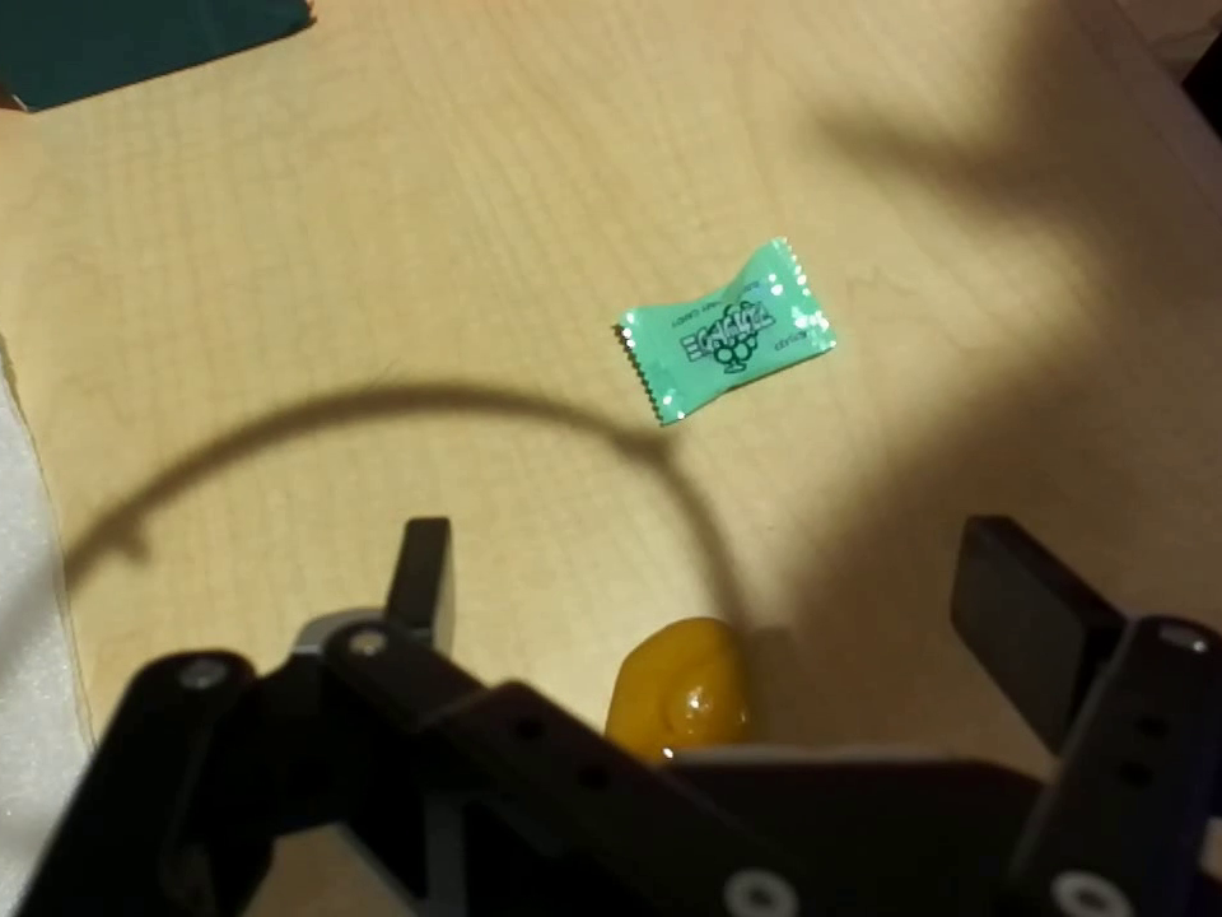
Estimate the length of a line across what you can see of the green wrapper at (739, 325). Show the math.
Actual span ≈ 5.7 cm
Endpoints: (638, 375), (811, 290)
Apparent span = sqrt((811 - 638)^2 + (375 - 290)^2) = 193 px
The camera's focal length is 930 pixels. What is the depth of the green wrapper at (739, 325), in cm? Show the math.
Distance from the camera = focal length * actual span / apparent span = 930 * 5.7 / 193 = 27.5 cm
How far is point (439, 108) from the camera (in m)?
0.324
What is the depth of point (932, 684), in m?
0.245
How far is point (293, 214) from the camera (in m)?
0.314
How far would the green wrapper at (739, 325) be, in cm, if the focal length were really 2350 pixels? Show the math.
Distance from the camera = focal length * actual span / apparent span = 2350 * 5.7 / 193 = 69.4 cm
